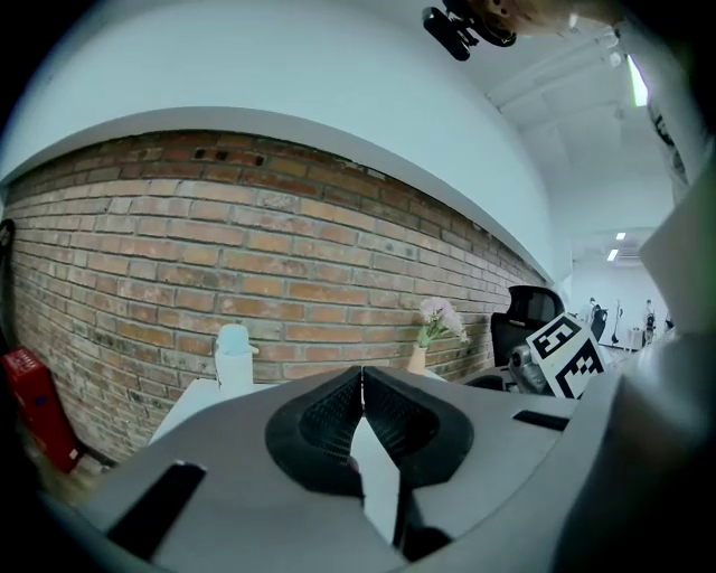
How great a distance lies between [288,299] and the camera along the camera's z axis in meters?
0.424

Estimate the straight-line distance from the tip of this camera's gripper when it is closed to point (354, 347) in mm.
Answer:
418

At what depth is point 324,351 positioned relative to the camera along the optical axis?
1.532 ft

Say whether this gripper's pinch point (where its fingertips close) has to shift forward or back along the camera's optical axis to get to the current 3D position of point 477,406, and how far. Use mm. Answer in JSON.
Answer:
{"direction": "back", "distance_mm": 61}

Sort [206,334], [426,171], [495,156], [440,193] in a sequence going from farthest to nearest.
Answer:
[495,156] → [440,193] → [426,171] → [206,334]

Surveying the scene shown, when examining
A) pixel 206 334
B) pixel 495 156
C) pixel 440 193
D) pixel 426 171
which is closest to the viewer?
pixel 206 334

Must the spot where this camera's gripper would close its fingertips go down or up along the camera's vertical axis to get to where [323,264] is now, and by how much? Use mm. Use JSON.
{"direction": "up", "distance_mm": 111}

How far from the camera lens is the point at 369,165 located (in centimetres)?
45.1

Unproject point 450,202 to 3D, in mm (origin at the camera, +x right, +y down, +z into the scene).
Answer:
(351, -323, 569)

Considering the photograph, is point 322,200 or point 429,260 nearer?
point 322,200

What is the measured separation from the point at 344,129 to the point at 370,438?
69.3cm

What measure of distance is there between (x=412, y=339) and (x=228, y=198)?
73.2cm

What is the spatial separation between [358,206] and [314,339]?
1.372ft

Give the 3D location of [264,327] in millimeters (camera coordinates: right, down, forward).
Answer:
(-248, 110, 401)

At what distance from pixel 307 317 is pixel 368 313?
18.7cm

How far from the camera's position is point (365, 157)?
1.370ft

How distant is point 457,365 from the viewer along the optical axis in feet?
2.372

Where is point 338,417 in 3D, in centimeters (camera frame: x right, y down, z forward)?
(-1.0, 6.6, 7.1)

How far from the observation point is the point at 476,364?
80.7 cm

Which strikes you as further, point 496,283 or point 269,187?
point 496,283

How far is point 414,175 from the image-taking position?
463 millimetres

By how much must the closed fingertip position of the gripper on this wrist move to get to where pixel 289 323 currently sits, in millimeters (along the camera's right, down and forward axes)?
(-196, 50, 317)

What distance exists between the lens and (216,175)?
327 mm

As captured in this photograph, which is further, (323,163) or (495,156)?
(495,156)

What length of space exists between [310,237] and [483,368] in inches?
47.19

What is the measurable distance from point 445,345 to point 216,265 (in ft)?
2.848

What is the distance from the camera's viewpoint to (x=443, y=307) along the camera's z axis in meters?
0.491
